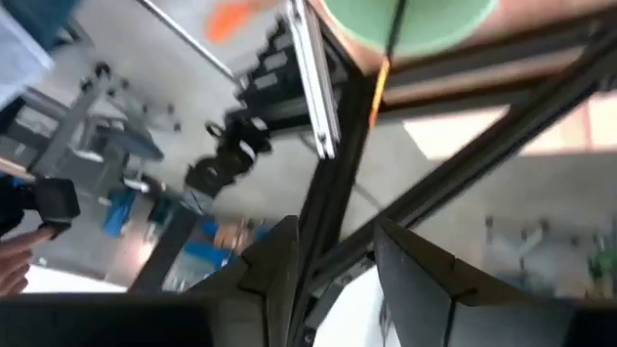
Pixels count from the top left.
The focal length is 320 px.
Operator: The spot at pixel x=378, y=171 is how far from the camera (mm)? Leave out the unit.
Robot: 2471
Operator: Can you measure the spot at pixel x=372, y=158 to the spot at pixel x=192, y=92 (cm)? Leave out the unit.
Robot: 135.3
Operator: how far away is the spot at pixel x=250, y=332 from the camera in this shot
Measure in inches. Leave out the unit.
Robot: 2.0
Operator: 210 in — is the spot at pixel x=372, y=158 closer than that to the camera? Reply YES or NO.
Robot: YES
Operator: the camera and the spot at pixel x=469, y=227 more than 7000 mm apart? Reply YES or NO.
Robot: NO
